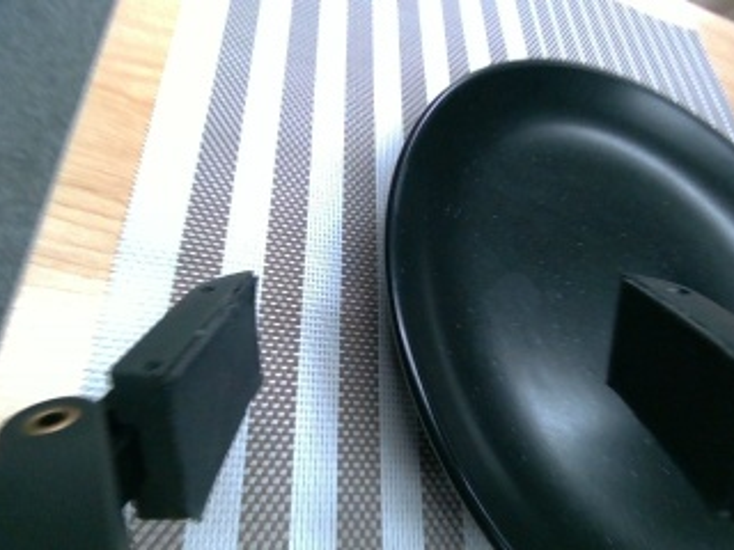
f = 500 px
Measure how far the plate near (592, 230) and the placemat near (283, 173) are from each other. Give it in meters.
0.119
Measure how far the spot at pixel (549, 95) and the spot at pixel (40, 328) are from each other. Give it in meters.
0.186
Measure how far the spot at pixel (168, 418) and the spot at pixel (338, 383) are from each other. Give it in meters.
0.072
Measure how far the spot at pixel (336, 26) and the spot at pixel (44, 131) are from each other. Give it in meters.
0.829
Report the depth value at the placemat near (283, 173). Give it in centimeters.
16.0
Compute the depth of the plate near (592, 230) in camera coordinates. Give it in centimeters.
18.9
